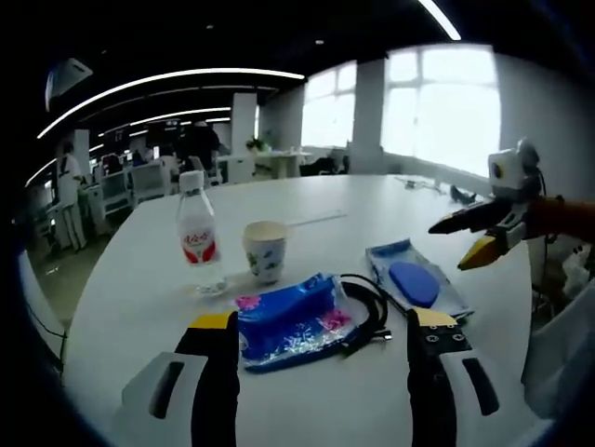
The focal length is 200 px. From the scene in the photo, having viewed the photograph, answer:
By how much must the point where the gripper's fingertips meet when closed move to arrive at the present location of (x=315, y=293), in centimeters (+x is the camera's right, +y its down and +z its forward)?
(0.0, 2.1, 8.6)

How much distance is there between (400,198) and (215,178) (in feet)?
7.86

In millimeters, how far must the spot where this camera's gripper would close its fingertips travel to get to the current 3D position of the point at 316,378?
108

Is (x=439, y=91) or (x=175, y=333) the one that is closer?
(x=175, y=333)

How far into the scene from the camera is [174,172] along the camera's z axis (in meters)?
2.04

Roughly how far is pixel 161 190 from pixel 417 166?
10.510ft

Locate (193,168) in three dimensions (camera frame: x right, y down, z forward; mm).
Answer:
(-1358, -664, 1783)

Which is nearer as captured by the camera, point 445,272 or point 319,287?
point 319,287

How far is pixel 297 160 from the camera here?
3.18 metres

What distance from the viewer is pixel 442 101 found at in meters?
1.72

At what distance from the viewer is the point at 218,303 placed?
0.24 metres

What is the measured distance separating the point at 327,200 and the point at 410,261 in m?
0.43

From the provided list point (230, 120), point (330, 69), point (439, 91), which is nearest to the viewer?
point (439, 91)

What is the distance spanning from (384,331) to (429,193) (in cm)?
106.0

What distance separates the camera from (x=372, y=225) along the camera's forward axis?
0.52 metres

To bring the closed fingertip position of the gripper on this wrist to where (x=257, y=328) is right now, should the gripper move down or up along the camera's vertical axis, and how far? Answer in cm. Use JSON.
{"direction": "down", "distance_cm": 5.6}

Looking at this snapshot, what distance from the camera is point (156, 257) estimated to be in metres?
0.32

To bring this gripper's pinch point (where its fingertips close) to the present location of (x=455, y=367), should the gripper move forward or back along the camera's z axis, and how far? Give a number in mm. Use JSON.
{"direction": "back", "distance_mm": 78}

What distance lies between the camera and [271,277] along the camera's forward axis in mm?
288

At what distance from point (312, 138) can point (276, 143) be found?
1.76 m

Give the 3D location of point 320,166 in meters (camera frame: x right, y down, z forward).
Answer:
(0.033, -0.859, 2.629)

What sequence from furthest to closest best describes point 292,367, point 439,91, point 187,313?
1. point 439,91
2. point 187,313
3. point 292,367

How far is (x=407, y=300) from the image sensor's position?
0.854 feet

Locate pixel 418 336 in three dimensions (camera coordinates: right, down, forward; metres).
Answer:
(0.047, 0.051, 0.074)

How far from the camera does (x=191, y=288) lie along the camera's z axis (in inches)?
10.24

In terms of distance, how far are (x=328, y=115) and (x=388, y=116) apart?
1468 millimetres

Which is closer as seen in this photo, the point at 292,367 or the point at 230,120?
the point at 292,367
